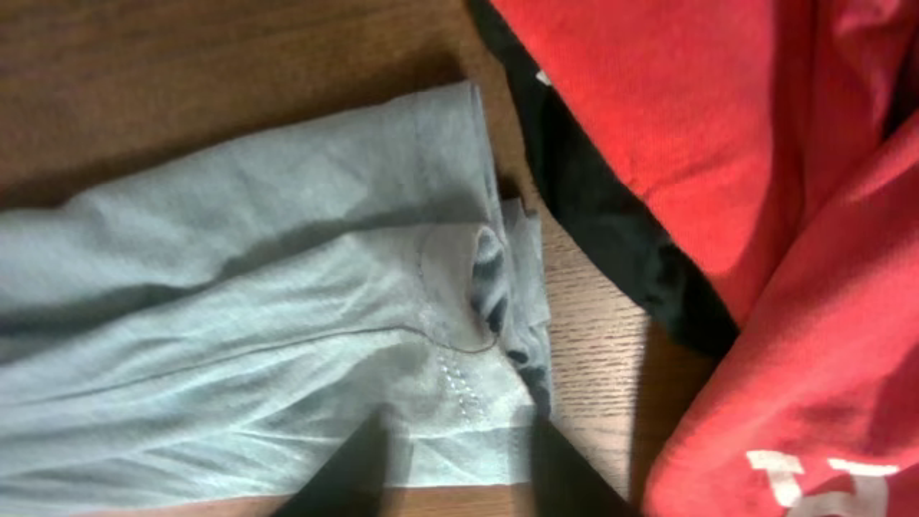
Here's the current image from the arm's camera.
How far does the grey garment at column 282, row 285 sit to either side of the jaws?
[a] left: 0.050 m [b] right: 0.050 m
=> [a] left: 0.050 m
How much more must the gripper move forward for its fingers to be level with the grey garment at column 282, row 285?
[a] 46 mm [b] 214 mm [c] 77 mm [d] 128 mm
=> [a] 46 mm
